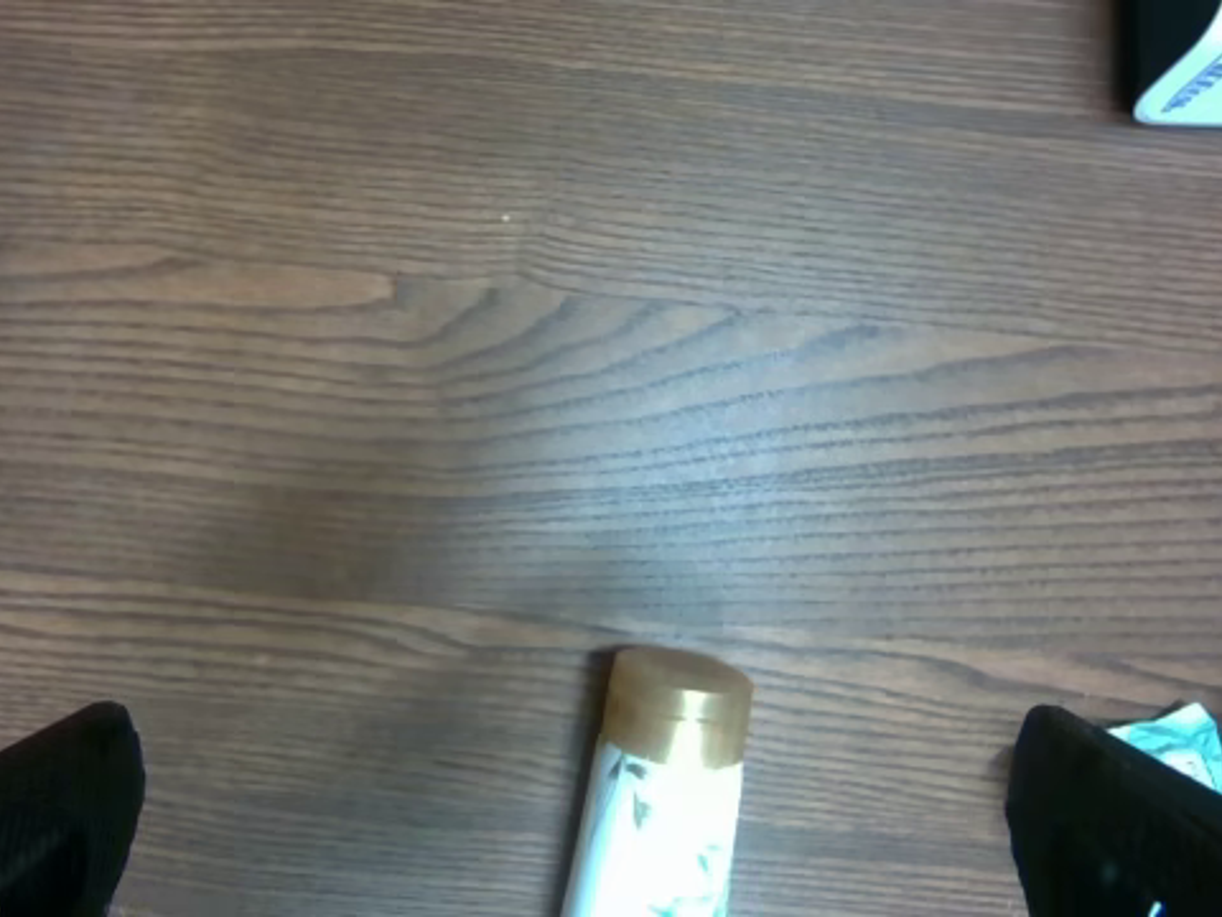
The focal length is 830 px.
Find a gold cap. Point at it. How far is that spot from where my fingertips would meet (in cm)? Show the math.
Where the fingertips would meet: at (555, 754), depth ≈ 9.5 cm
Gold cap: at (675, 696), depth ≈ 26.0 cm
Ahead = object depth - fingertip depth = 26.0 - 9.5 = 16.5 cm
Right of the fingertips ≈ 3.6 cm
Down from the fingertips ≈ 4.0 cm
Distance = √(ahead² + right² + down²) = √(16.5² + 3.6² + 4.0²) = 17.4 cm
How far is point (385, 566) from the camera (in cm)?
30.5
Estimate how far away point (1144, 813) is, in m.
0.072
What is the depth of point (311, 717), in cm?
30.0
